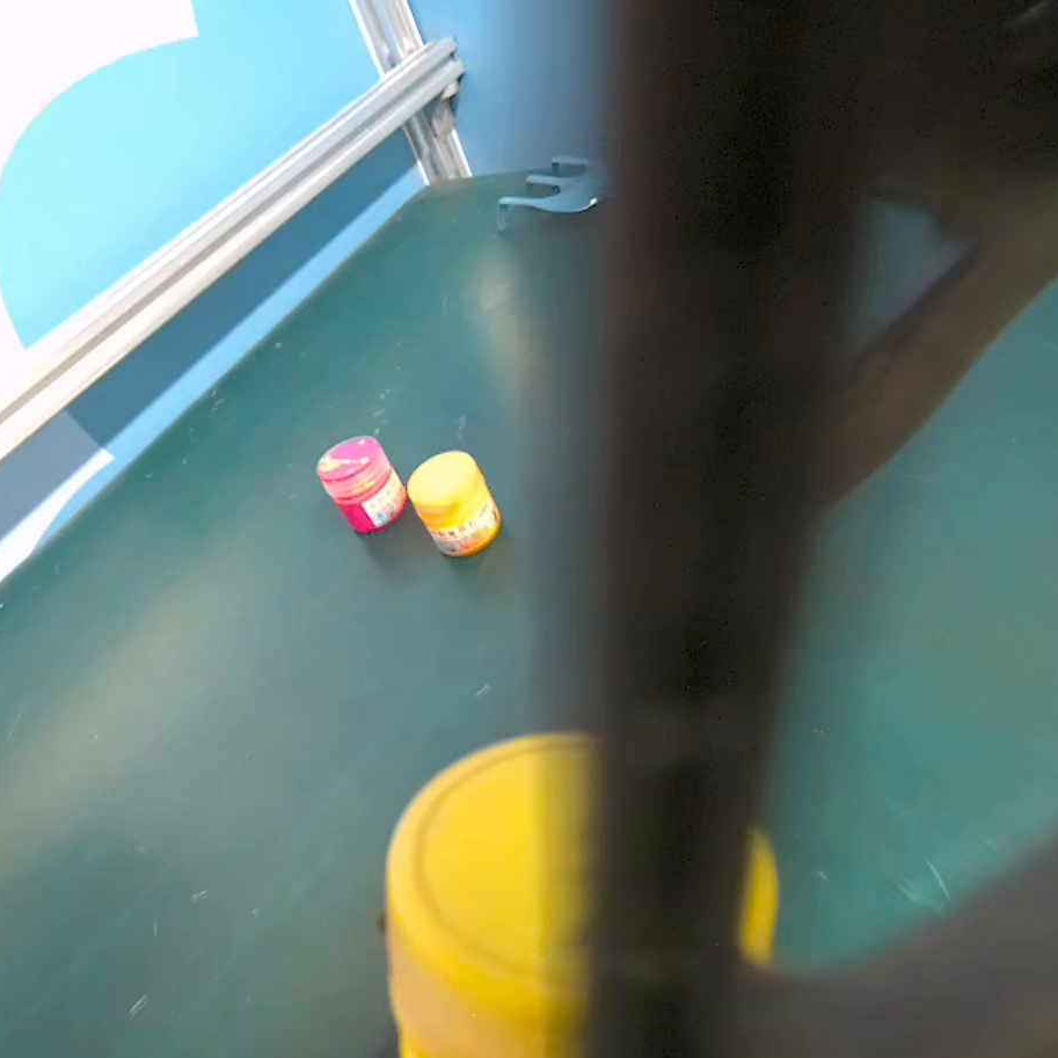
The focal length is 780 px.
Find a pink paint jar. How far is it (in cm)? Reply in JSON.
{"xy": [360, 480], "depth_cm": 37.2}
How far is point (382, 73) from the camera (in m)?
0.66
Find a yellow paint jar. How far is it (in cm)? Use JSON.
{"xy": [491, 833], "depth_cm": 7.2}
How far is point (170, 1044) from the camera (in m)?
0.24
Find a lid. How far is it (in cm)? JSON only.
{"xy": [445, 480], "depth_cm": 33.9}
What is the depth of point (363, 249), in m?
0.64
